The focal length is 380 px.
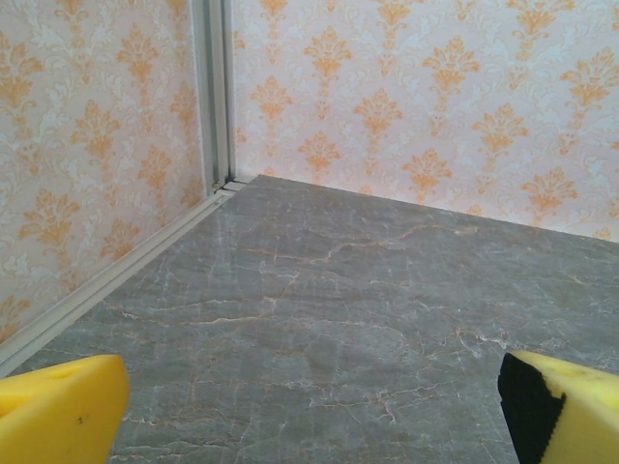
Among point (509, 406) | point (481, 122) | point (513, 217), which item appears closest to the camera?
point (509, 406)

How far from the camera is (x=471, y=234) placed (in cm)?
41.7

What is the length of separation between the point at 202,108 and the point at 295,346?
360 millimetres

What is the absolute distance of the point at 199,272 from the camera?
334mm

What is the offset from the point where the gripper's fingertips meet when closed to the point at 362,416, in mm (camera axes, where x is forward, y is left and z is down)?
(128, -32, 73)

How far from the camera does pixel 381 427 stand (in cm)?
21.6

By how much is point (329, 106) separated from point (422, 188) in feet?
0.52

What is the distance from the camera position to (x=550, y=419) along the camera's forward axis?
7.4cm

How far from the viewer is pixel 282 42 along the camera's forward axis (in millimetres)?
470

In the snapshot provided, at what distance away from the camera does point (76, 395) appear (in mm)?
77

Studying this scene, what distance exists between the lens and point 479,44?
15.92 inches

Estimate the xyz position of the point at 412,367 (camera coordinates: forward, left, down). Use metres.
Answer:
(0.255, -0.072, 0.091)

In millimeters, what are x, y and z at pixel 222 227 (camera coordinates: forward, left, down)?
(402, 86, -6)

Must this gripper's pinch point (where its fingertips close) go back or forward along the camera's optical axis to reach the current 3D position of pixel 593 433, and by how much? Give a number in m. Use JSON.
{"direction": "back", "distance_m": 0.030}

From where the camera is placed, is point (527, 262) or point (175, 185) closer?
point (527, 262)

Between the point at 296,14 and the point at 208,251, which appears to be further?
the point at 296,14

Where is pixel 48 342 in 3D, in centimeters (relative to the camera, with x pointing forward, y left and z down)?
(25.7, 17.4, 7.5)

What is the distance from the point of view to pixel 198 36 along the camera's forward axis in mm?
457

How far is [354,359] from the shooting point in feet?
0.85

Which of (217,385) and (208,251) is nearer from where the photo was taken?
(217,385)

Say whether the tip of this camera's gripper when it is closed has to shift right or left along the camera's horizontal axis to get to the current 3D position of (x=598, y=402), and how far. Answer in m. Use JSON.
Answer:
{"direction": "right", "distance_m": 0.050}

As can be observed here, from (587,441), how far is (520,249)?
0.37 meters

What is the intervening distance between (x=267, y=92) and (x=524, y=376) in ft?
1.59

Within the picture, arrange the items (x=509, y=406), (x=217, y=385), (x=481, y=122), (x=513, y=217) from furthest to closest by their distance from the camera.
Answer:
1. (x=513, y=217)
2. (x=481, y=122)
3. (x=217, y=385)
4. (x=509, y=406)

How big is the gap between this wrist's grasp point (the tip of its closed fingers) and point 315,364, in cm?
16.8

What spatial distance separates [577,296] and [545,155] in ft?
0.58

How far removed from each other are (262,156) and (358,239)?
0.22m
